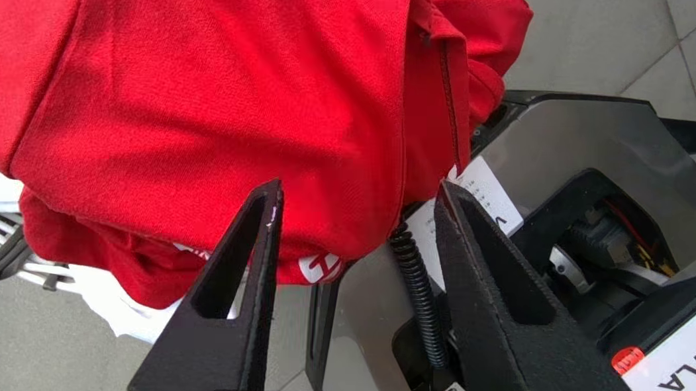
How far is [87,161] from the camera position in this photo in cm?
13.7

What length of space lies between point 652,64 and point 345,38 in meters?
0.808

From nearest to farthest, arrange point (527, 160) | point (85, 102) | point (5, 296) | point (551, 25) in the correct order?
1. point (85, 102)
2. point (527, 160)
3. point (5, 296)
4. point (551, 25)

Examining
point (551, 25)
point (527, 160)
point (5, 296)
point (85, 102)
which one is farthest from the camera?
point (551, 25)

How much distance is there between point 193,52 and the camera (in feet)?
0.471

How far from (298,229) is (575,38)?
2.246 feet

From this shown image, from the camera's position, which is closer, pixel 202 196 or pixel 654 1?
pixel 202 196

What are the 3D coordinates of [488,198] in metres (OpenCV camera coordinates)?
(0.118, 0.003, 0.373)

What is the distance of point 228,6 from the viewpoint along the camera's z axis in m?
0.150

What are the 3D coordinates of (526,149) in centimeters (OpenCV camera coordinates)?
(14.8, -3.8, 37.0)

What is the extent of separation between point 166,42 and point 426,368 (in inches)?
14.65

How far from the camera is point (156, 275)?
7.87 inches

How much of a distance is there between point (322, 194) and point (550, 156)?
279 mm

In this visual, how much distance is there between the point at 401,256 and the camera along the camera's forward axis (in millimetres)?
340

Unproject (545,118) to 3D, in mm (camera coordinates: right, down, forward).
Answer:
(164, -64, 371)

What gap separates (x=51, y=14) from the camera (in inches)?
5.02

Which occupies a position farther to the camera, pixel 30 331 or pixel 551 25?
pixel 551 25

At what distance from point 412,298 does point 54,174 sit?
28.6cm

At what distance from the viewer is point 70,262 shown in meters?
0.197

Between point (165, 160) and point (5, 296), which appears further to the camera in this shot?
point (5, 296)

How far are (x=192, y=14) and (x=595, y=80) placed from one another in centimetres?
74.8

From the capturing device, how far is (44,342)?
553 millimetres

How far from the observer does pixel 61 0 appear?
127 millimetres
